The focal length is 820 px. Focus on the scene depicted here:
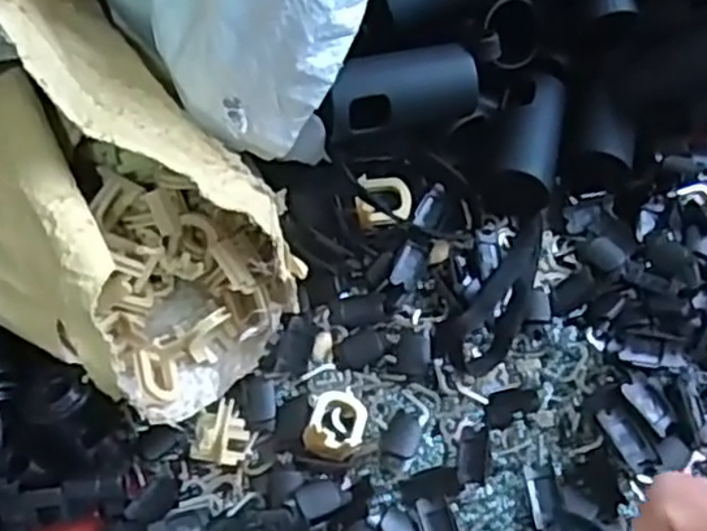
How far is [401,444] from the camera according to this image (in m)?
0.329

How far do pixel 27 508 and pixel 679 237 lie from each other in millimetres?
287

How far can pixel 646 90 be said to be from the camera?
37.1 centimetres

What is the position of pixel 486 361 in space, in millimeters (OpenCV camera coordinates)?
(55, 39, 336)

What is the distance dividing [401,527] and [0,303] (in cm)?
17.4

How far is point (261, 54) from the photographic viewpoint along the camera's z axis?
0.955ft

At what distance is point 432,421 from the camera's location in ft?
1.101

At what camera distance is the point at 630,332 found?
0.322 metres

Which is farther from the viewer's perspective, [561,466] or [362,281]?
[362,281]

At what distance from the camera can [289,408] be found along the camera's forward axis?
34.4 cm

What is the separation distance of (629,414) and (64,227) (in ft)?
0.726

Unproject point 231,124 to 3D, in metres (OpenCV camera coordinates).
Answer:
(-0.047, -0.054, 0.319)

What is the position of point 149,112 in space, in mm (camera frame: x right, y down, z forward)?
(-76, -57, 312)

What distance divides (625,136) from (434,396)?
14.3 cm

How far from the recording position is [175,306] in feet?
1.154

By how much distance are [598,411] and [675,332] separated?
4.8 centimetres

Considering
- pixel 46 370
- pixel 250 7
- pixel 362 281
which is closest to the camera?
pixel 250 7

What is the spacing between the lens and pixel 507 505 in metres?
0.318

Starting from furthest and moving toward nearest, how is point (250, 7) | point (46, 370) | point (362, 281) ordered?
point (362, 281) → point (46, 370) → point (250, 7)

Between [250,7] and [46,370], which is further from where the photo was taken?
[46,370]

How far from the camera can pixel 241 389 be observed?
34.3cm

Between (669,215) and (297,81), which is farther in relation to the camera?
(669,215)

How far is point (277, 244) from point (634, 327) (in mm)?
147
